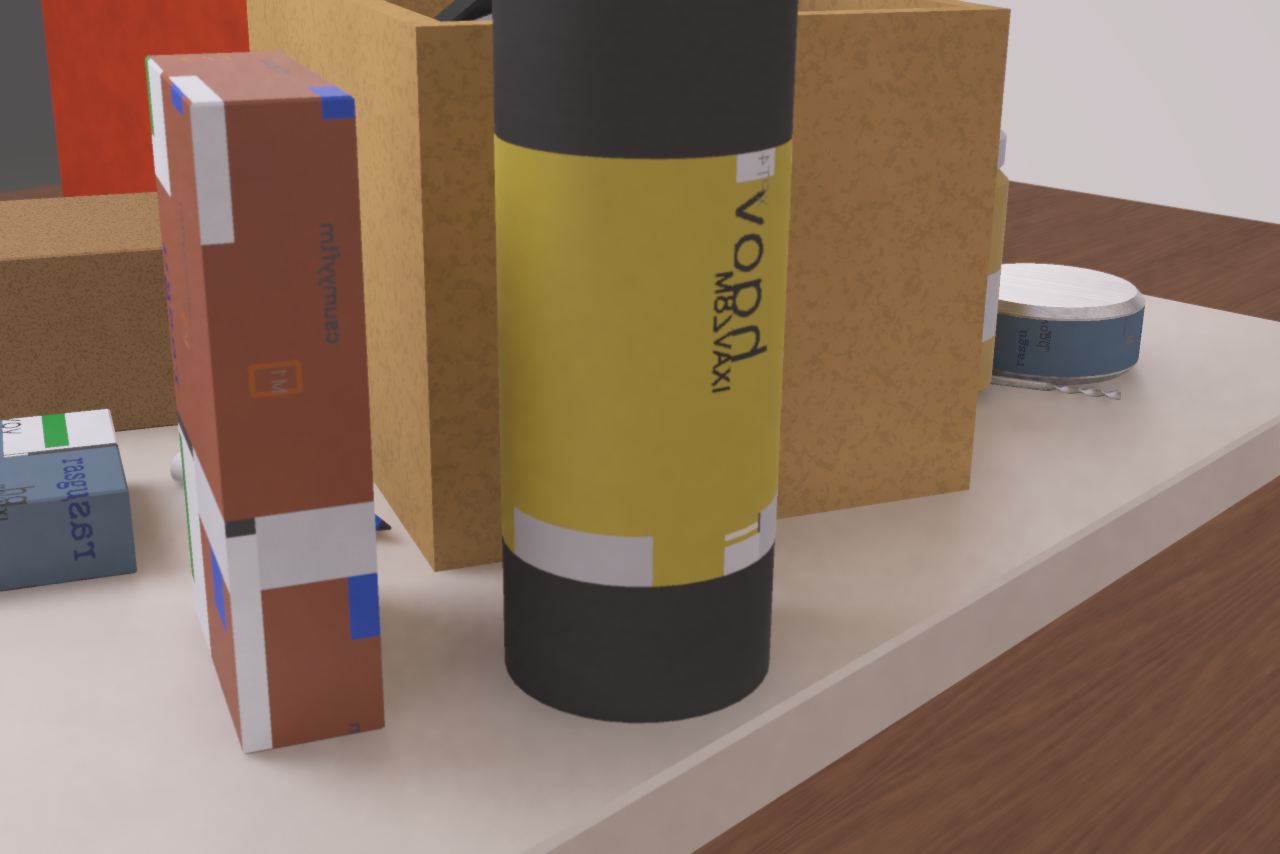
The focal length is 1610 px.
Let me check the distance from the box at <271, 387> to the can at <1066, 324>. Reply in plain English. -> The actual distance between the box at <271, 387> and the can at <1066, 324> is close to 41.0 cm.
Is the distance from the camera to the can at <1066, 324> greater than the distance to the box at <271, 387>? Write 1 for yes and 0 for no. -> 1
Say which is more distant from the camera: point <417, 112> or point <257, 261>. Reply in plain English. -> From the camera's viewpoint, the farther of point <417, 112> and point <257, 261> is point <417, 112>.
